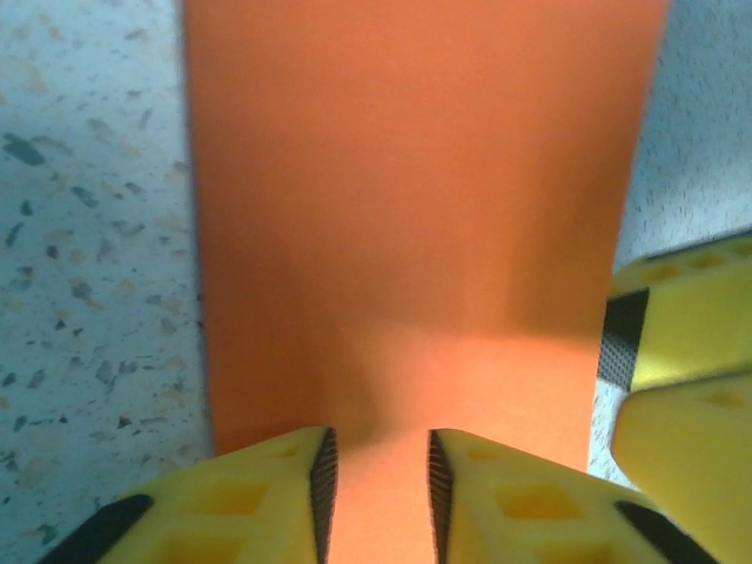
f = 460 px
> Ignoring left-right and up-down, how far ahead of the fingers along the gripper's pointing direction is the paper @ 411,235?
0.026 meters
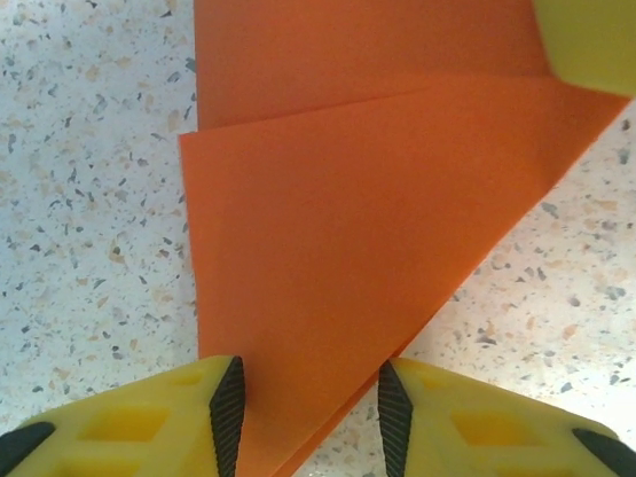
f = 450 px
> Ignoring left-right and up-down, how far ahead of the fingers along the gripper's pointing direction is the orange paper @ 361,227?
0.030 meters
